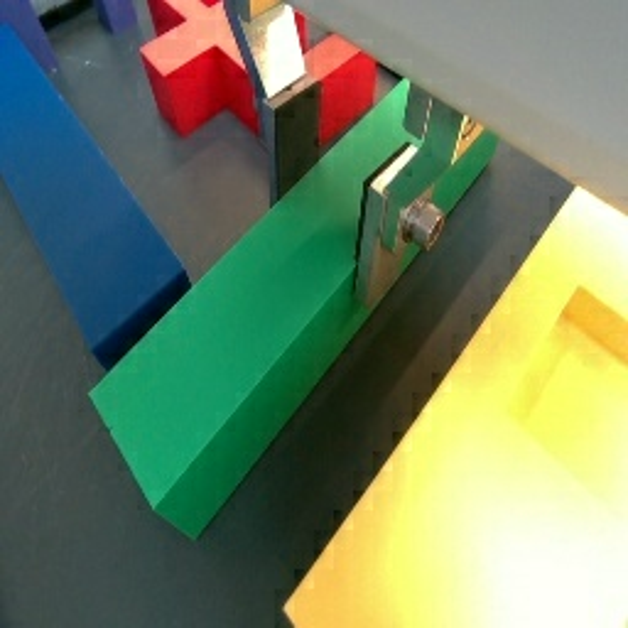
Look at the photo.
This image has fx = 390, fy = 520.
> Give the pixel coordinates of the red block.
(x=192, y=74)
